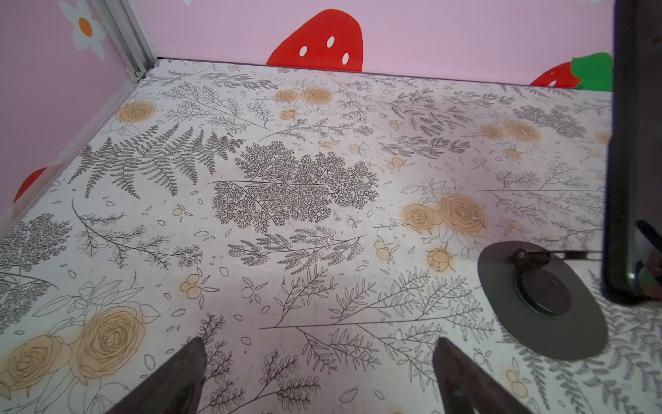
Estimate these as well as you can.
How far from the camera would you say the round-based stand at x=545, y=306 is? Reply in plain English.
I'd estimate 15.9 centimetres.
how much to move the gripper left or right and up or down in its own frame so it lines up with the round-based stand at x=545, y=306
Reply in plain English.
Go 15.4 centimetres right and 3.7 centimetres down.
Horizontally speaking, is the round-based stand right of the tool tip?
Yes
